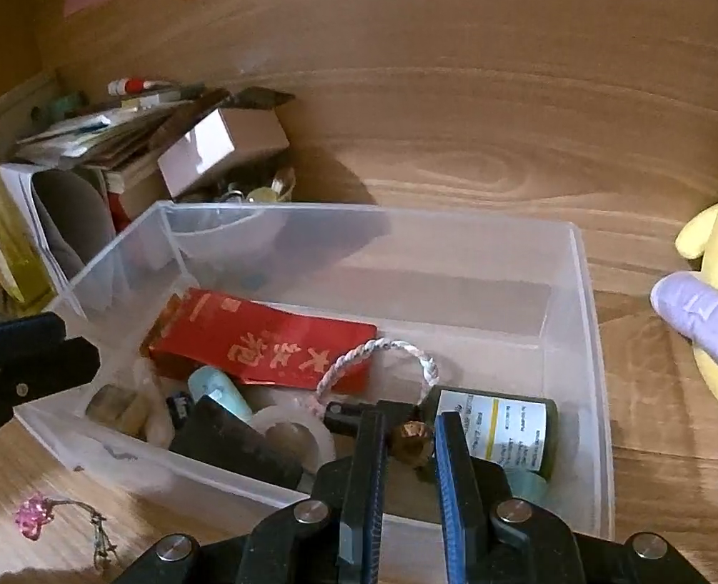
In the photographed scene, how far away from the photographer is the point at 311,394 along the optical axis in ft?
0.739

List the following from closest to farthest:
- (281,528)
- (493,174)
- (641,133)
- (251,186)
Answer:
(281,528) < (641,133) < (493,174) < (251,186)

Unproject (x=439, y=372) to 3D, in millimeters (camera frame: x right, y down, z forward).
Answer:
(43, 43, 233)

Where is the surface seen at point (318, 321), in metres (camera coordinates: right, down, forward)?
(-0.025, 0.017, 0.264)

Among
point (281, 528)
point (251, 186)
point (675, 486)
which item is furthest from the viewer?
point (251, 186)

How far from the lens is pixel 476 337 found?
9.84 inches

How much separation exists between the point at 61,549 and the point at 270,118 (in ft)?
1.052

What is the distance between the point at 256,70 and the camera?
0.310m

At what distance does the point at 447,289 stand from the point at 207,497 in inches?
6.54

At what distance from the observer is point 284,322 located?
26.1 cm

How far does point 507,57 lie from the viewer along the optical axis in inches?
9.35

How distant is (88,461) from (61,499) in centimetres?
4.4

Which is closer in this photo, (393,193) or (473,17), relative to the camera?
(473,17)

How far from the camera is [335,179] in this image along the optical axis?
34.4 cm

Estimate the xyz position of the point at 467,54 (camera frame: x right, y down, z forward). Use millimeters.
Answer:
(65, -153, 247)

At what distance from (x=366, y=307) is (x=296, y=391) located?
0.071 m

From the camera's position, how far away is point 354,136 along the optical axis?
31.5cm

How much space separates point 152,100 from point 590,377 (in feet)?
1.144

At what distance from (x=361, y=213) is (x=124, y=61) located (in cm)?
32.3

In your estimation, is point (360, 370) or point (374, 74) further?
point (374, 74)

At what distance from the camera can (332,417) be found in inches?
6.97

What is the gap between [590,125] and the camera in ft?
0.786
